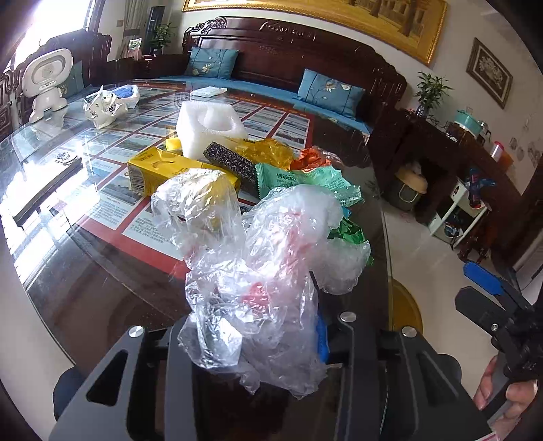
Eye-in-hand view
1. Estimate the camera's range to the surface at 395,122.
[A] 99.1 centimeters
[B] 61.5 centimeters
A
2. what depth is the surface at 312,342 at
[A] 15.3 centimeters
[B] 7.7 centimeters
B
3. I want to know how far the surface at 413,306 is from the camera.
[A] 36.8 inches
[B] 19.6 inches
B
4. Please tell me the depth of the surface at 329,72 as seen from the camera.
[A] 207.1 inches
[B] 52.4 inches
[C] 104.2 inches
B
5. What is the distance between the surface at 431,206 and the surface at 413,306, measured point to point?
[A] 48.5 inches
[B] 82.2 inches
A
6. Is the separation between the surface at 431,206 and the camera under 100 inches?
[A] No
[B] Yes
B
